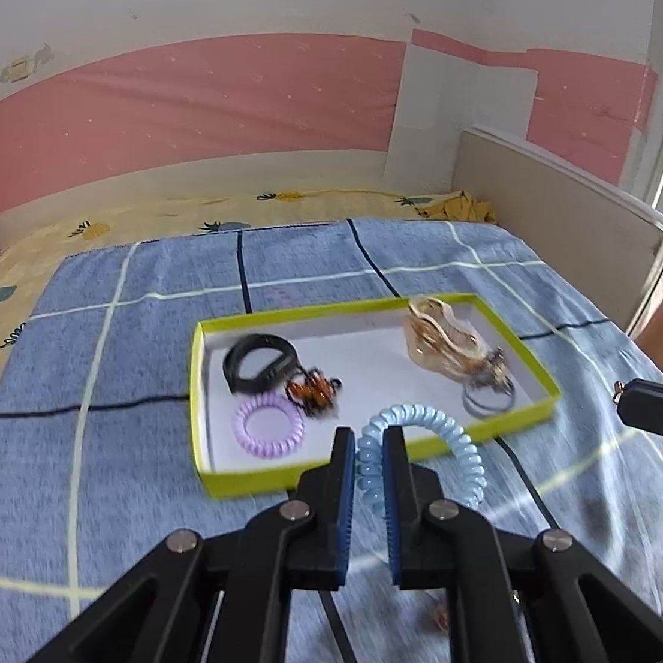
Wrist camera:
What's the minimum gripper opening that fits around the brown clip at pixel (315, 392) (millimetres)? 39 mm wide.
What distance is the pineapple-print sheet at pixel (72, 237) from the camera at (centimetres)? 97.5 cm from the camera.
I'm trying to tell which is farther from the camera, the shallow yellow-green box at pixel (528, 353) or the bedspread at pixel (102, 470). The shallow yellow-green box sits farther back.
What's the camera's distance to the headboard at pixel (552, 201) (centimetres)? The headboard at pixel (552, 201) sits about 95.6 cm away.
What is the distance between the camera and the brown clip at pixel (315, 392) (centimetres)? Somewhere near 26.1 cm.
